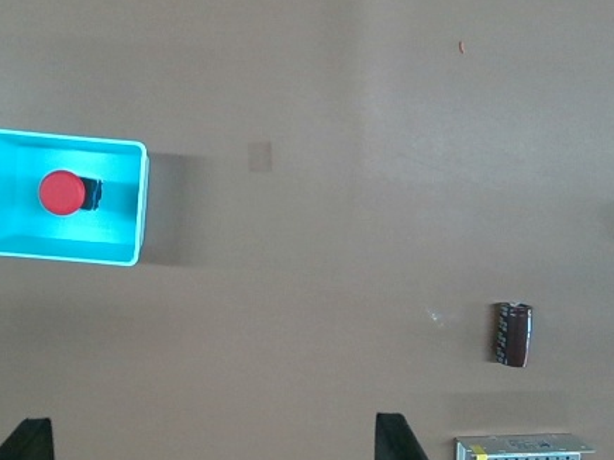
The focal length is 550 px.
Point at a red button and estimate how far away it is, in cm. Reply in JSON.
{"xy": [61, 192], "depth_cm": 45.9}
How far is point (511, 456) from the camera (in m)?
0.544
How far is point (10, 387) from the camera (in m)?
0.550
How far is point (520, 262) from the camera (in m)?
0.568
